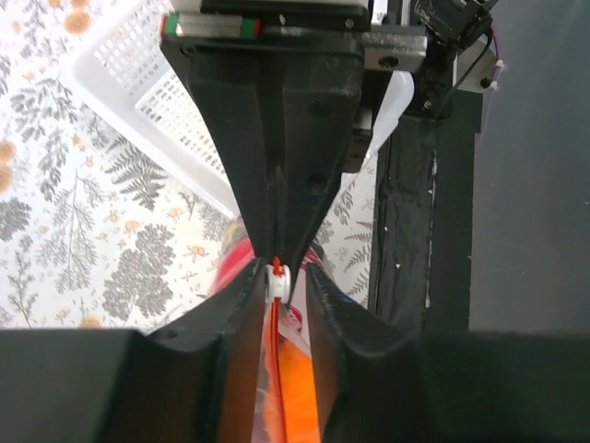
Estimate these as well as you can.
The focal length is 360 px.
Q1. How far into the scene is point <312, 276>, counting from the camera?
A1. Its depth is about 12.4 cm.

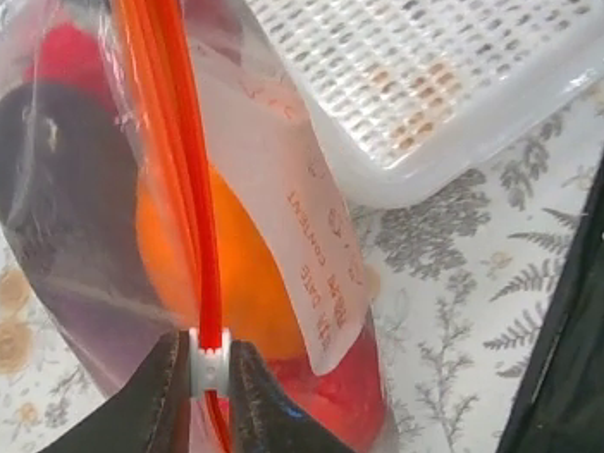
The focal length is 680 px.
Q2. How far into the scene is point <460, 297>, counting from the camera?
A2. Its depth is about 44.9 cm.

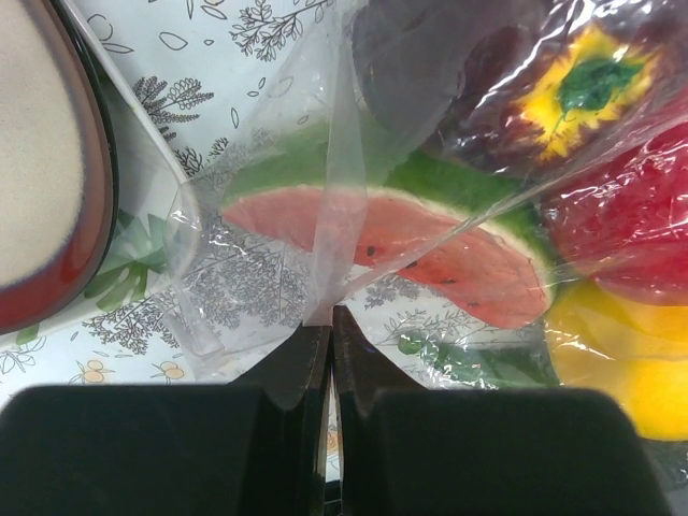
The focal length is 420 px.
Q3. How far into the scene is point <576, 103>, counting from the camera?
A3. Its depth is about 12.2 cm.

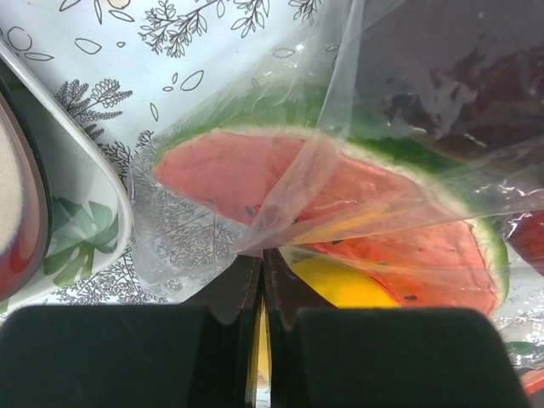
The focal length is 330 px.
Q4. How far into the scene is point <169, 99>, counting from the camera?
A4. Its depth is about 13.2 cm.

